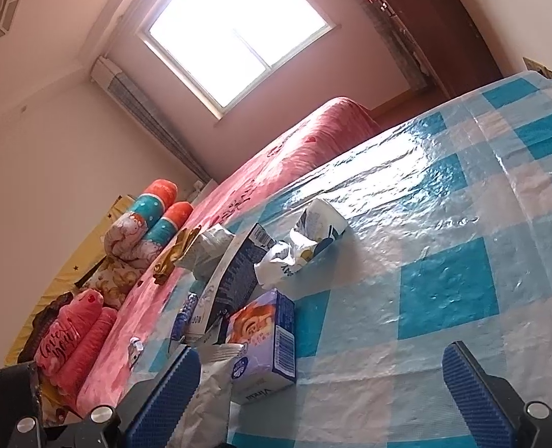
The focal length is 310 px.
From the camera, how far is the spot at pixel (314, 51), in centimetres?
The spot at pixel (314, 51) sits about 234.5 centimetres away.

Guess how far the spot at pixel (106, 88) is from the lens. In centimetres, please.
It's roughly 291.3 centimetres from the lens.

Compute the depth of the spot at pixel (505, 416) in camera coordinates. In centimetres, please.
It's about 5.2 centimetres away.

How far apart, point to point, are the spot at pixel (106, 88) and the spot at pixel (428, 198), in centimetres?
My estimate is 371.5 centimetres.

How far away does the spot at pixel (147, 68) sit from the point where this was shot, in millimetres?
About 2829 millimetres from the camera.

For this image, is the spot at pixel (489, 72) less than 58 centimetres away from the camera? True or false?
False

